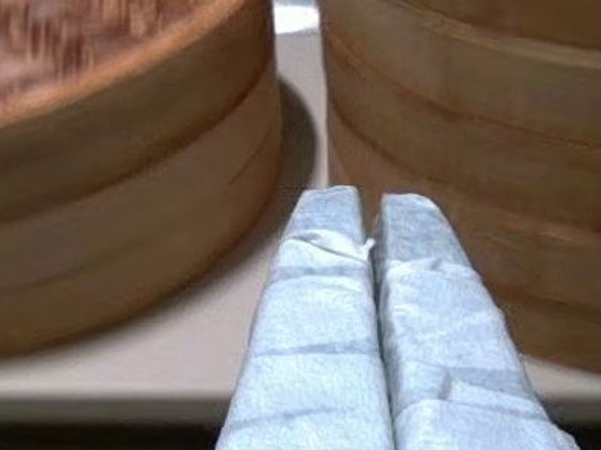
Of the spot at x=78, y=424 and the spot at x=298, y=157, the shallower in depth is the spot at x=78, y=424.
Looking through the camera, the spot at x=58, y=245 is about three hundred seventy-five millimetres away.
The distance from the camera to the spot at x=171, y=260 is four hundred ten millimetres.
From the lens, the spot at x=0, y=371 is about three hundred ninety millimetres away.
From where the picture was taken, the spot at x=230, y=202 is about four hundred twenty-four millimetres away.
